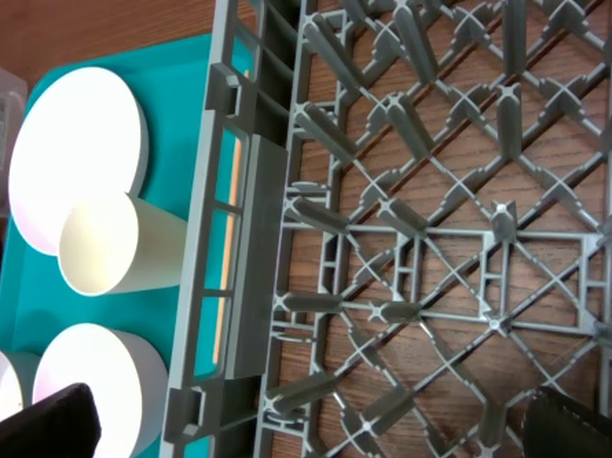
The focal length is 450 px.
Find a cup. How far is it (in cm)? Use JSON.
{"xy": [121, 242], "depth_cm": 29.8}
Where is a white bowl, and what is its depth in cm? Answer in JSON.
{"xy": [96, 356], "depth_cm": 35.0}
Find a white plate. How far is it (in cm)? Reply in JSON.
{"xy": [81, 143], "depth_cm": 45.1}
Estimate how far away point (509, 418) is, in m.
0.254
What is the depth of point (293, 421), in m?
0.306
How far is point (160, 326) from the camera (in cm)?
38.0
